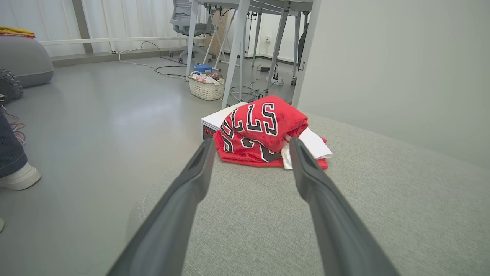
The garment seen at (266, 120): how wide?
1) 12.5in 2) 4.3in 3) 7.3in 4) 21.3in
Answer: 2
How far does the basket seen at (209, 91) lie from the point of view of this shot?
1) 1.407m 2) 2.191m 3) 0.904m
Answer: 1
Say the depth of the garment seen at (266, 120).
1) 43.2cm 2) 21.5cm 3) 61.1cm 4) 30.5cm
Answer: 4
